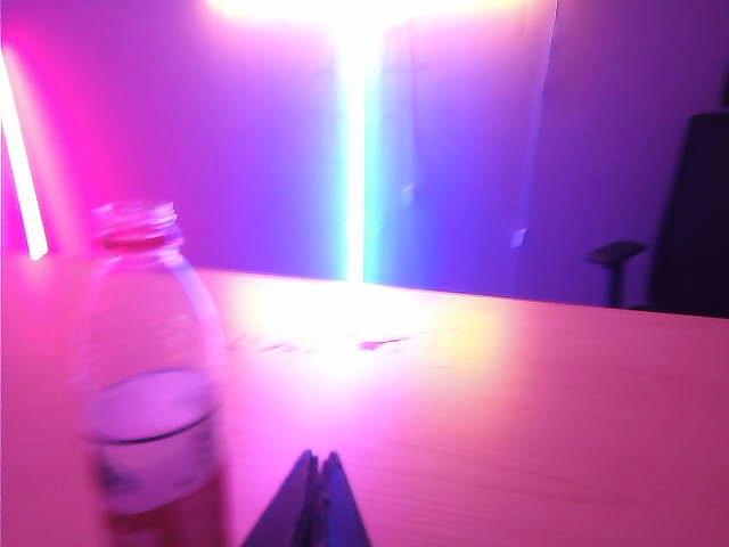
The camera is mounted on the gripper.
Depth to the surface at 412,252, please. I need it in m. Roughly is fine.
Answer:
1.9 meters
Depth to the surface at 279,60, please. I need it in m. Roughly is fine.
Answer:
1.8 meters
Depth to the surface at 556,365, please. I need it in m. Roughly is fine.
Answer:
0.5 meters
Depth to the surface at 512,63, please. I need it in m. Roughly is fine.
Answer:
1.7 meters
